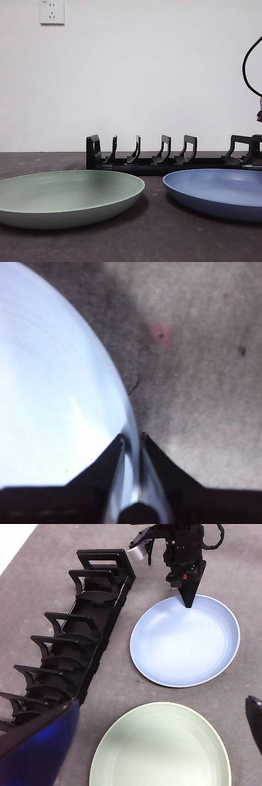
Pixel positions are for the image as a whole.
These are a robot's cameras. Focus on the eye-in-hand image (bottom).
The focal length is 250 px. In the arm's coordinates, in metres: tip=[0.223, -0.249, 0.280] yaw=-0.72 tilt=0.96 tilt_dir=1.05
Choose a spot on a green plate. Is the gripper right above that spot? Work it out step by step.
Green plate: at (159, 748)
Spot straight below the gripper: (215, 773)
Error right in the picture ≈ -0.080 m
Error up in the picture ≈ 0.037 m
Picture right, in the arm's axes = (cos(yaw), sin(yaw)) = (cos(-0.72), sin(-0.72)) = (0.752, -0.659)
Picture up, in the arm's axes = (-sin(yaw), cos(yaw)) = (0.659, 0.752)
Move = error right * picture right + error up * picture up = -0.080 * (0.752, -0.659) + 0.037 * (0.659, 0.752) = (-0.036, 0.081) m
Target = tip + move = (0.223, -0.249) + (-0.036, 0.081) = (0.187, -0.168) m
Length of the move = sqrt((-0.036)^2 + 0.081^2) = 0.089 m
Lined up (within 0.02 m)? 0.089 >= 0.02, so no
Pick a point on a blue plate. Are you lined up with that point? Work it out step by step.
Blue plate: at (183, 640)
Spot straight below the gripper: (215, 773)
Error right in the picture ≈ -0.031 m
Error up in the picture ≈ 0.226 m
Picture right, in the arm's axes = (cos(yaw), sin(yaw)) = (cos(-0.72), sin(-0.72)) = (0.752, -0.659)
Picture up, in the arm's axes = (-sin(yaw), cos(yaw)) = (0.659, 0.752)
Move = error right * picture right + error up * picture up = -0.031 * (0.752, -0.659) + 0.226 * (0.659, 0.752) = (0.126, 0.190) m
Target = tip + move = (0.223, -0.249) + (0.126, 0.190) = (0.349, -0.059) m
Length of the move = sqrt(0.126^2 + 0.190^2) = 0.228 m
Lined up (within 0.02 m)? 0.228 >= 0.02, so no
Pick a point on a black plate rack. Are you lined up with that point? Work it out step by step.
Black plate rack: at (77, 632)
Spot straight below the gripper: (215, 773)
Error right in the picture ≈ -0.247 m
Error up in the picture ≈ 0.269 m
Picture right, in the arm's axes = (cos(yaw), sin(yaw)) = (cos(-0.72), sin(-0.72)) = (0.752, -0.659)
Picture up, in the arm's axes = (-sin(yaw), cos(yaw)) = (0.659, 0.752)
Move = error right * picture right + error up * picture up = -0.247 * (0.752, -0.659) + 0.269 * (0.659, 0.752) = (-0.008, 0.365) m
Target = tip + move = (0.223, -0.249) + (-0.008, 0.365) = (0.215, 0.116) m
Length of the move = sqrt((-0.008)^2 + 0.365^2) = 0.365 m
Lined up (within 0.02 m)? 0.365 >= 0.02, so no
